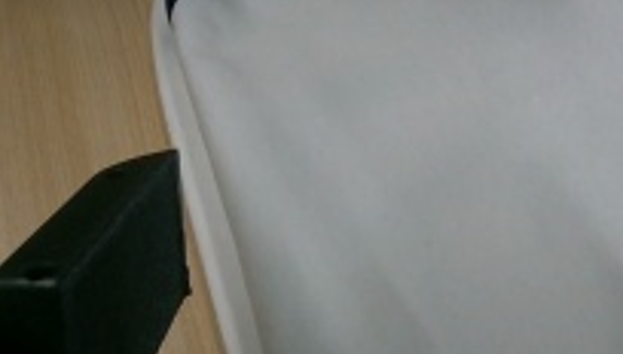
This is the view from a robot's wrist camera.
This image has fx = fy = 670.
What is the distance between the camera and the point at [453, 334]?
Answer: 160 millimeters
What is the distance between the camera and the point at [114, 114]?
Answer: 209 millimeters
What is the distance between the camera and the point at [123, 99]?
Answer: 213 millimeters
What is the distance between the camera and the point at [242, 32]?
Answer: 226 millimeters
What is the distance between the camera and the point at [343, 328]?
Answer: 162 millimeters
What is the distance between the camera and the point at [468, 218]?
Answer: 180 millimeters
